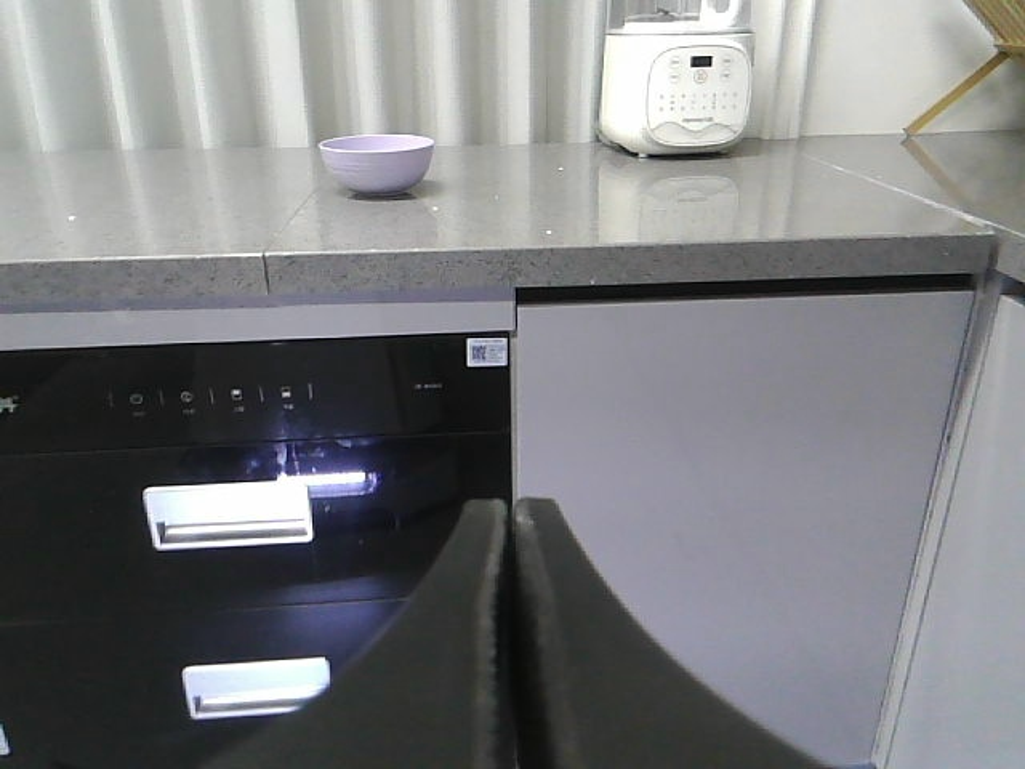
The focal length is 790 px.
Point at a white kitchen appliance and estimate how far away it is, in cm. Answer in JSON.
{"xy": [678, 55], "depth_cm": 107.6}
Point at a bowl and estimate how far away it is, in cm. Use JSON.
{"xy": [375, 164], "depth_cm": 88.7}
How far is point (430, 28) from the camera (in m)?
1.250
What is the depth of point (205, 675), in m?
0.945
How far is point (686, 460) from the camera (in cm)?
84.5
